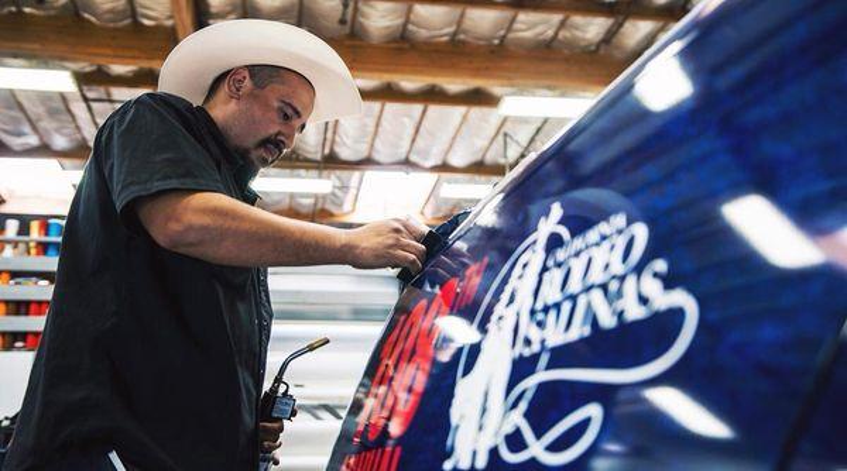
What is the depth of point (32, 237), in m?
7.191
